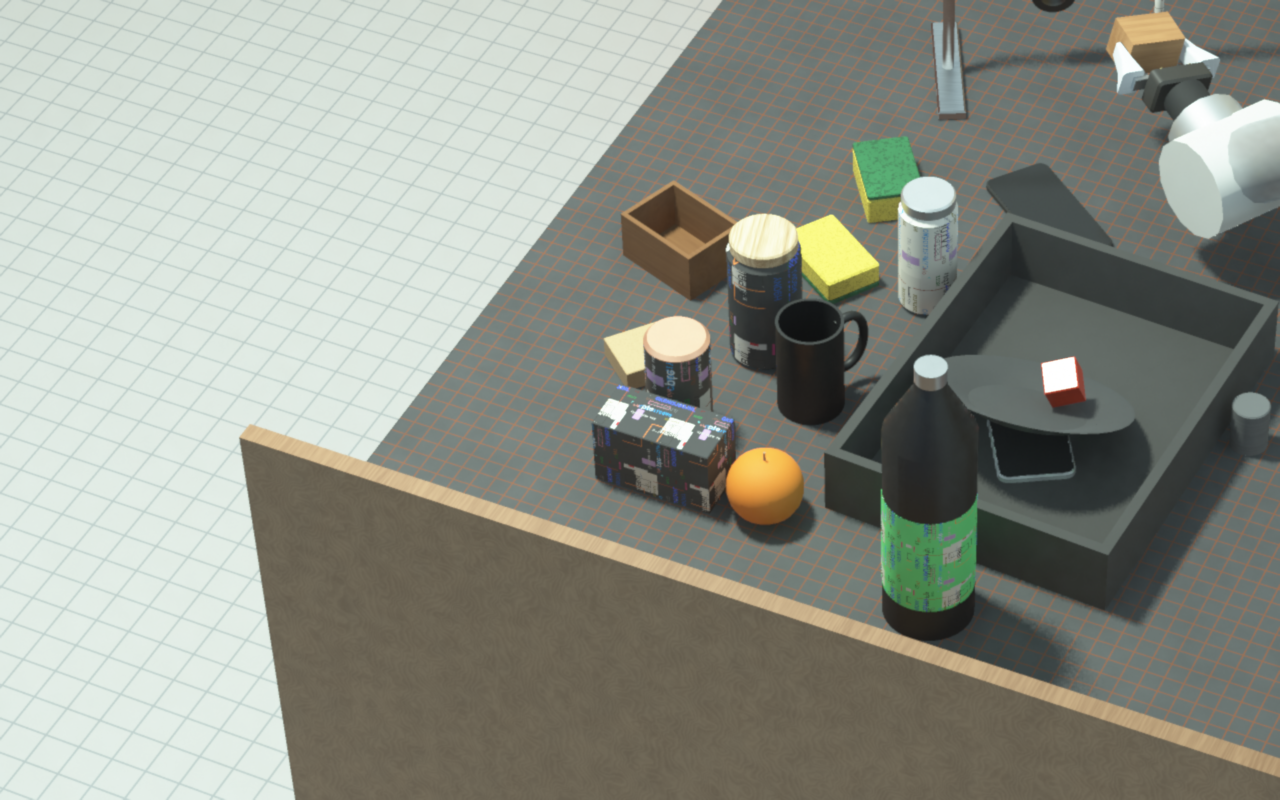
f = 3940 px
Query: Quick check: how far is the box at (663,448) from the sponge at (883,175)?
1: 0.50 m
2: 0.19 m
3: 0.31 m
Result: 1: 0.50 m
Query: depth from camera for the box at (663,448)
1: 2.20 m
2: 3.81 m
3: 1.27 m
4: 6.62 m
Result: 2: 3.81 m
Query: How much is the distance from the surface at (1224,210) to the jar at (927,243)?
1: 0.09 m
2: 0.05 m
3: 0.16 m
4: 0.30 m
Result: 4: 0.30 m
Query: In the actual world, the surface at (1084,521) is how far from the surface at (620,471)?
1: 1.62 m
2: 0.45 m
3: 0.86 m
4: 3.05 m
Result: 2: 0.45 m
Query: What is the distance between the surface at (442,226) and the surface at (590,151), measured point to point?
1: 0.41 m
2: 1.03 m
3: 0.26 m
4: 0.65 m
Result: 3: 0.26 m
